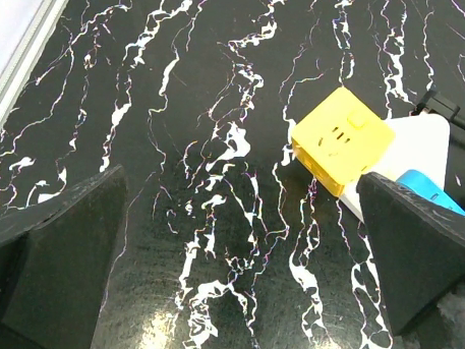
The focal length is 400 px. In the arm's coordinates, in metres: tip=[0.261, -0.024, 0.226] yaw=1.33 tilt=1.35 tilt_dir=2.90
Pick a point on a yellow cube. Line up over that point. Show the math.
Yellow cube: at (341, 139)
Where the gripper would land: (240, 268)
Error right in the image ≈ 0.075 m
Error up in the image ≈ 0.081 m
Image right, in the arm's axes = (cos(yaw), sin(yaw)) = (cos(1.33), sin(1.33)) = (0.238, 0.971)
Image up, in the arm's axes = (-sin(yaw), cos(yaw)) = (-0.971, 0.238)
Move = error right × image right + error up × image up = 0.075 × (0.238, 0.971) + 0.081 × (-0.971, 0.238) = (-0.061, 0.092) m
Target = tip + move = (0.261, -0.024) + (-0.061, 0.092) = (0.200, 0.068) m
Length of the move = √((-0.061)² + 0.092²) = 0.110 m
Lined up before moving (within 0.02 m)? 0.110 ≥ 0.02, so no
